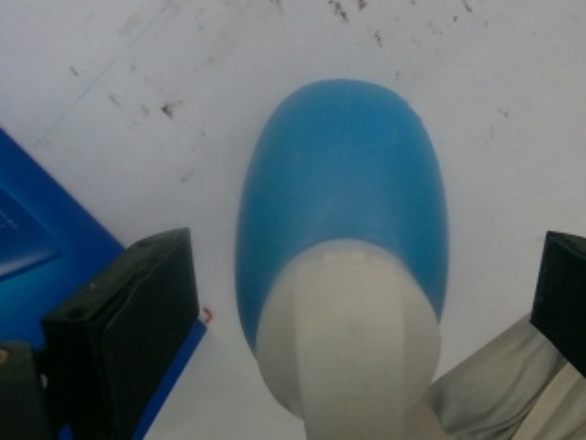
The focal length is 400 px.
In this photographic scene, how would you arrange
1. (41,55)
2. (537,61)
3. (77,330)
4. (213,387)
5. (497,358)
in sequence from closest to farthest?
(77,330)
(537,61)
(41,55)
(213,387)
(497,358)

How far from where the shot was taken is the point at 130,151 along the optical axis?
0.834 feet

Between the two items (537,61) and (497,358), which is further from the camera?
(497,358)

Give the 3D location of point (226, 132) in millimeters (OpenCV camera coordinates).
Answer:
(-40, -53, 247)

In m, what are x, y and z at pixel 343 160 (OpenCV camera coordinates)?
(0.011, -0.013, 0.087)

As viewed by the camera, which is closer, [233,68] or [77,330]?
[77,330]

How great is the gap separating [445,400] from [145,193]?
15.21 inches

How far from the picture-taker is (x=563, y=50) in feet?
0.725

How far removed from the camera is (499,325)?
26.5 cm

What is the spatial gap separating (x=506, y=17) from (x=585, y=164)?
0.339 feet

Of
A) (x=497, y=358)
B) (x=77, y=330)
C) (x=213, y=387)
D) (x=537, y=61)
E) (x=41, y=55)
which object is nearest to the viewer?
(x=77, y=330)

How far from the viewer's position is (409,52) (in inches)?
8.98

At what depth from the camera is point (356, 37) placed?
22.9 centimetres

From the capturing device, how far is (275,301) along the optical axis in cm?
7.0

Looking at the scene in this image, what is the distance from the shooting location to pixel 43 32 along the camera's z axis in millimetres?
241

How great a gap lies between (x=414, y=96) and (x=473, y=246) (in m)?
0.104

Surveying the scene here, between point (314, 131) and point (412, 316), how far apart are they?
0.049 metres

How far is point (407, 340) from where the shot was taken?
0.063m

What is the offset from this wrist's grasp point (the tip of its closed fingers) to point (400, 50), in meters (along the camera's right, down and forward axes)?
(0.044, -0.107, 0.116)

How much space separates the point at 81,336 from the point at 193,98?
0.669 feet

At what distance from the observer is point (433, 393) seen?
0.443m

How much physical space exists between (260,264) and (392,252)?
0.093ft

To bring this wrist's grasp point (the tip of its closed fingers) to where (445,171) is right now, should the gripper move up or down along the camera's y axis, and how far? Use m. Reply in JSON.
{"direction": "up", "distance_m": 0.038}

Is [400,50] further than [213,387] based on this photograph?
No

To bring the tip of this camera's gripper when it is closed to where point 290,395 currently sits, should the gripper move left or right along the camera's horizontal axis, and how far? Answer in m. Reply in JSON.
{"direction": "left", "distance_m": 0.019}

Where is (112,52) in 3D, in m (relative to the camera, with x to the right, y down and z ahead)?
(-0.105, -0.098, 0.241)

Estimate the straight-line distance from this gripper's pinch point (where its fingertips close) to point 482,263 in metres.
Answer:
0.180
